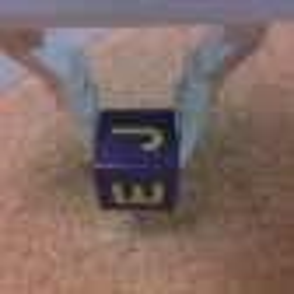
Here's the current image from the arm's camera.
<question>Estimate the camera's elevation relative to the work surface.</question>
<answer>19.5 cm</answer>
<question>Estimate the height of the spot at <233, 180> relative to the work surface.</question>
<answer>0.0 cm</answer>
